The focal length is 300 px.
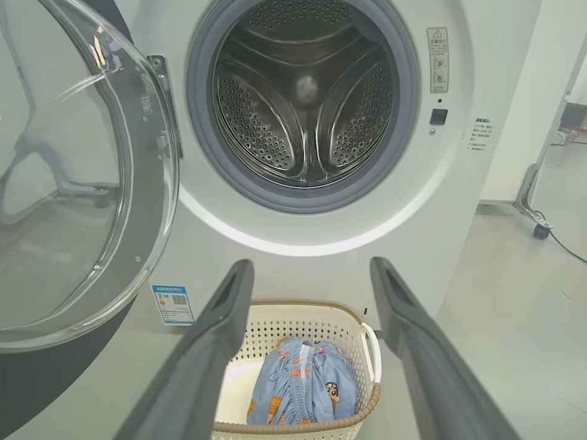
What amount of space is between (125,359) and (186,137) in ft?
1.512

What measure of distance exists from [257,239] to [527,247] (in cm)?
97.8

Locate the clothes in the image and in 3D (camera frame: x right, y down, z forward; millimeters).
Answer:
[302,381], at (14, 254, 458)

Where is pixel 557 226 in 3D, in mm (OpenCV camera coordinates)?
(1047, 24, 1128)

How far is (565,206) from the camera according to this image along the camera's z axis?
129.9 centimetres

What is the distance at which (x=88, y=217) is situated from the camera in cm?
28.1

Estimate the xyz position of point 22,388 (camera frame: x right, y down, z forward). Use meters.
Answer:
(-0.206, 0.128, 0.220)

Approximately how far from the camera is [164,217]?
1.008 feet

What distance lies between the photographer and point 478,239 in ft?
3.394

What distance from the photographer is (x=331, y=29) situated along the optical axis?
39.8cm

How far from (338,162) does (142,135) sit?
0.307 m

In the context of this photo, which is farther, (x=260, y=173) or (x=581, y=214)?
(x=581, y=214)

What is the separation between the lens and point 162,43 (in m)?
0.394

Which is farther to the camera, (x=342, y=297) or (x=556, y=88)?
(x=556, y=88)

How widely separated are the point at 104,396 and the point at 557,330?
3.212 ft

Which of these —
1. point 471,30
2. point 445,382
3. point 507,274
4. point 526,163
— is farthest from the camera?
point 526,163

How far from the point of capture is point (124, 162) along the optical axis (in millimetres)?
301

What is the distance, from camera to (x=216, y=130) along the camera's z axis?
0.464 m
